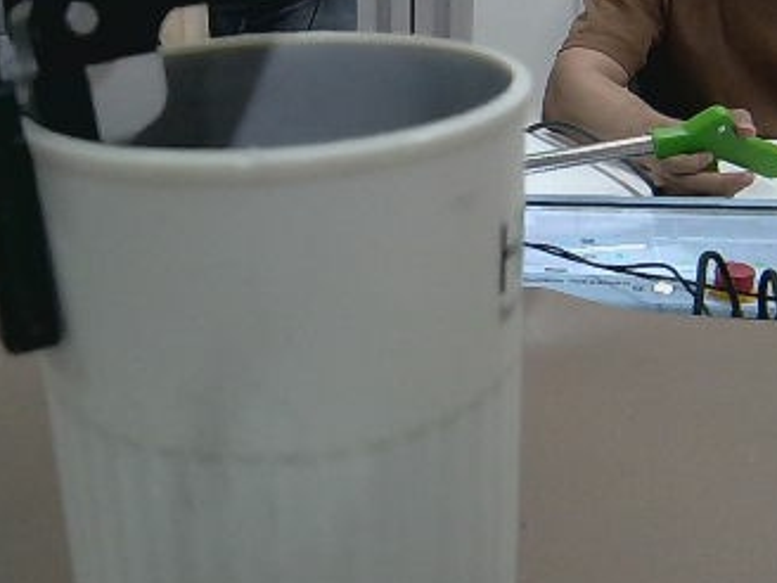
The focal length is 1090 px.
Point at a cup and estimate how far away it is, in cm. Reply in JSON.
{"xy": [287, 361], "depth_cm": 15.7}
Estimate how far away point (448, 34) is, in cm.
59.1
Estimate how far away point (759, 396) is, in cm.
55.7
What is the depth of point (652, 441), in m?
0.523
